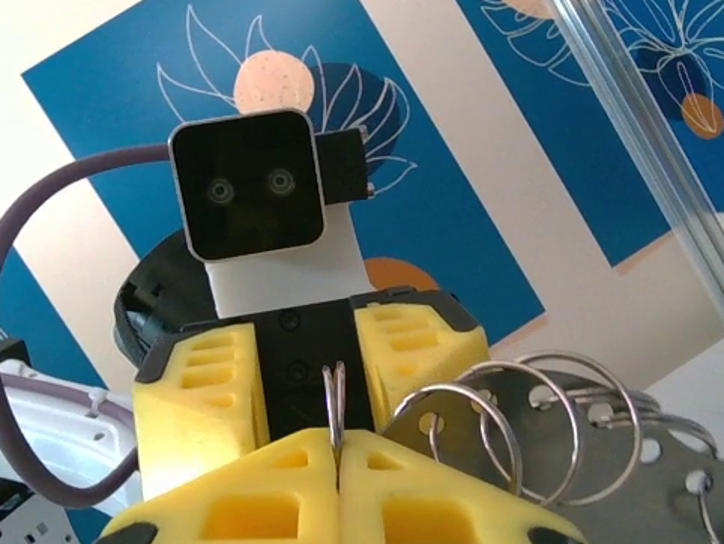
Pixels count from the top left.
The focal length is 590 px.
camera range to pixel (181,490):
71 mm
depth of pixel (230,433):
99 mm
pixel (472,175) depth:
772 mm
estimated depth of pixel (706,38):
628 mm
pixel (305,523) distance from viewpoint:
66 mm
